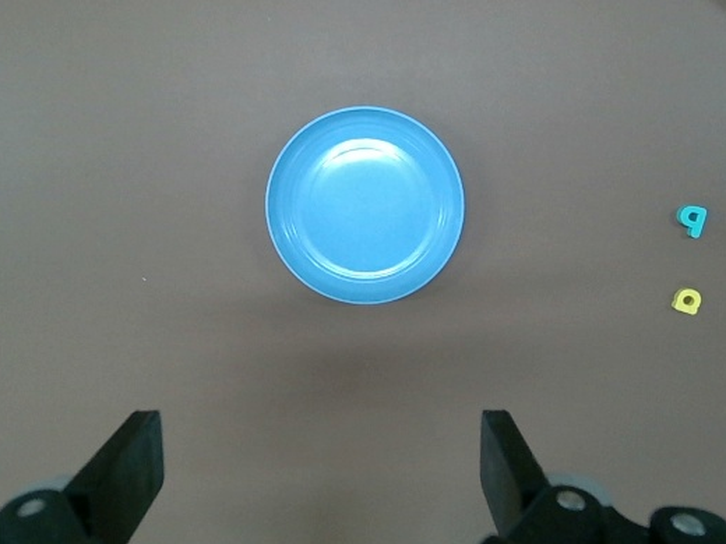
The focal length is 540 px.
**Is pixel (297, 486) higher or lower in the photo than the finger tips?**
lower

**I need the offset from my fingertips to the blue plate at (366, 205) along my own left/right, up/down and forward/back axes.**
right: 1.9 cm, up: 4.0 cm and forward: 40.2 cm

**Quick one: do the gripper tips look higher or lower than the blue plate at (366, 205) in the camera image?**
lower

